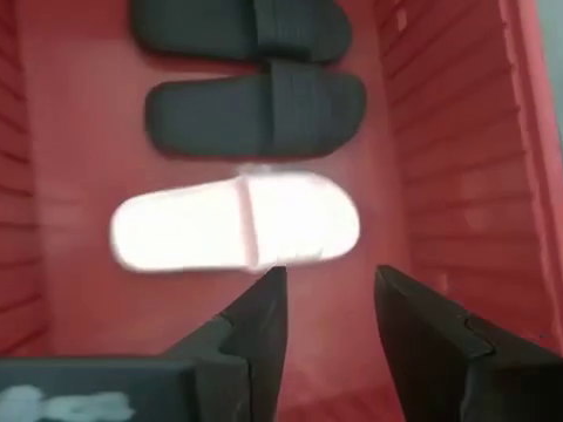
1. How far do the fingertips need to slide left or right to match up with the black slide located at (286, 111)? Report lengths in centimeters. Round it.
left: 2 centimeters
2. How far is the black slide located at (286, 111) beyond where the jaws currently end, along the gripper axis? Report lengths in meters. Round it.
roughly 0.30 meters
